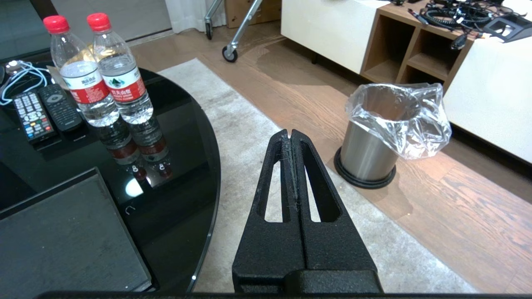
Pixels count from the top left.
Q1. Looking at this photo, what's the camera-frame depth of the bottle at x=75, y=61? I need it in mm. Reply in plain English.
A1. The distance between the lens and the bottle at x=75, y=61 is 460 millimeters.

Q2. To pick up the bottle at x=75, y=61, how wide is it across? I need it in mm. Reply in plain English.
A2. The width of the bottle at x=75, y=61 is 62 millimeters.

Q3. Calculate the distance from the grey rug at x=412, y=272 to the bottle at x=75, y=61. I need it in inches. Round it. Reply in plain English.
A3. The straight-line distance between the grey rug at x=412, y=272 and the bottle at x=75, y=61 is 38 inches.

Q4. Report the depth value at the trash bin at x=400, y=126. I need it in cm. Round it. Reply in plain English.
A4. The trash bin at x=400, y=126 is at a depth of 77 centimeters.

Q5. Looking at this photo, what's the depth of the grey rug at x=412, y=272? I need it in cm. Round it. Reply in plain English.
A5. From the lens, the grey rug at x=412, y=272 is about 79 centimeters away.

